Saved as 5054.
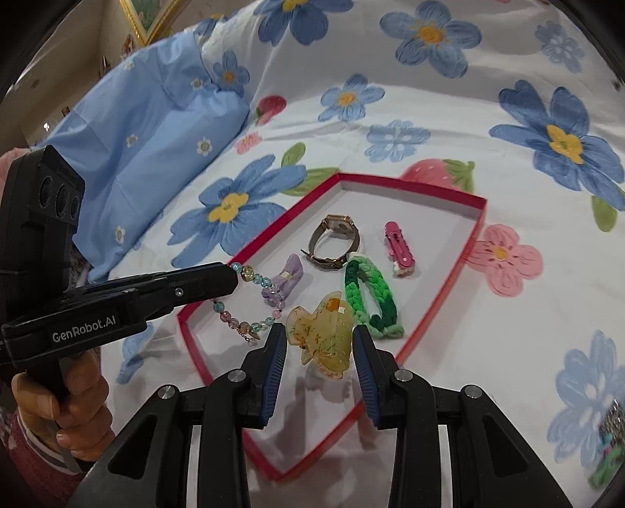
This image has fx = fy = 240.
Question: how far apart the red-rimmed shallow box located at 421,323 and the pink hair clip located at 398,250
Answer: Around 8.6 cm, point to point.

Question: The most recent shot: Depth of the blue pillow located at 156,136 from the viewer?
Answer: The blue pillow located at 156,136 sits about 51.5 cm away.

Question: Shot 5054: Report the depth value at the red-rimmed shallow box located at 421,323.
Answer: 14.2 cm from the camera.

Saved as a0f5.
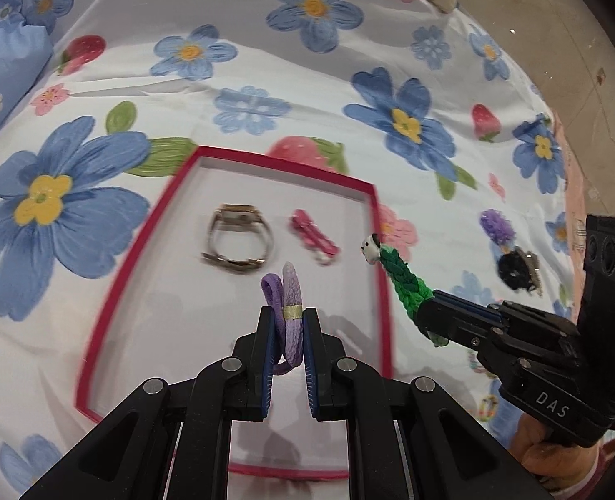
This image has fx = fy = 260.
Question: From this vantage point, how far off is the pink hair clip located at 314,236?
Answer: Roughly 24.5 cm from the viewpoint.

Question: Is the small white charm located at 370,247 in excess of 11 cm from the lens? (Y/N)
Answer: Y

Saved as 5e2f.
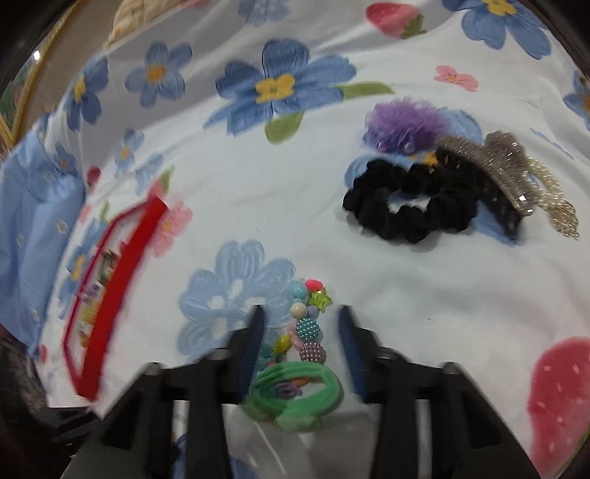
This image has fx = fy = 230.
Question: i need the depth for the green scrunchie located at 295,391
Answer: 9.8 cm or so.

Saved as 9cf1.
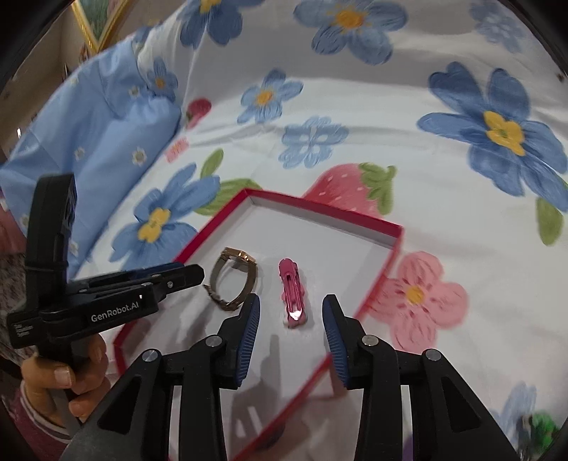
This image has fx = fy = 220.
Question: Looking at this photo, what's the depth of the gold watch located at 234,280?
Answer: About 22.2 cm from the camera.

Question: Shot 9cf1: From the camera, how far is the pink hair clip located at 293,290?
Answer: 17.8 cm from the camera.

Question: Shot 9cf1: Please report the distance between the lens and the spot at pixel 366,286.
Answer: Around 16.5 cm.

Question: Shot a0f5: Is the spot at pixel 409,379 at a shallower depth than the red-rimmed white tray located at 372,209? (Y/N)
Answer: Y

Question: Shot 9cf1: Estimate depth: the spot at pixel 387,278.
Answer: Depth: 16.2 cm.

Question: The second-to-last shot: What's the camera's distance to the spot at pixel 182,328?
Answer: Approximately 15.6 cm.

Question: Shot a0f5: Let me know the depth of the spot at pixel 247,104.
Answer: Roughly 33.2 cm.

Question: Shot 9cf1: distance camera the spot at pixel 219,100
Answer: About 43.2 cm from the camera.

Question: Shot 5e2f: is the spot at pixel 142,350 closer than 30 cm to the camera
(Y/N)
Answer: Y

